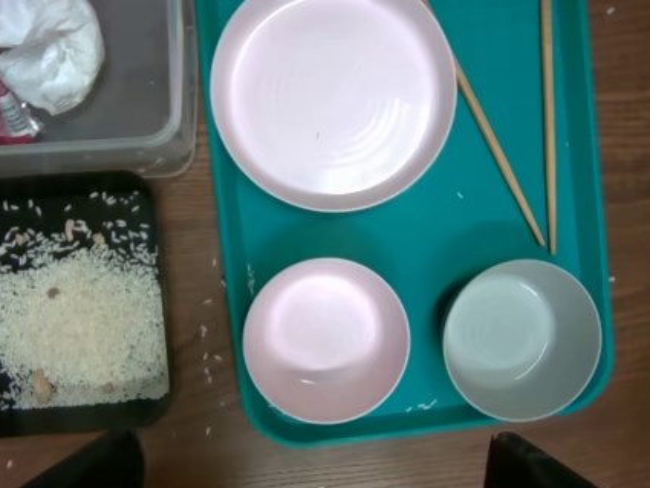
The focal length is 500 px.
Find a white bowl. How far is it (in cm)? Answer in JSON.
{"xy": [523, 320], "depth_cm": 40.7}
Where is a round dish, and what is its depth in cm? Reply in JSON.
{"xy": [334, 84], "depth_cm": 39.0}
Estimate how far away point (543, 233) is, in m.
0.41
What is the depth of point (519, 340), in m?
0.41
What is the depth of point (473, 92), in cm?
39.9
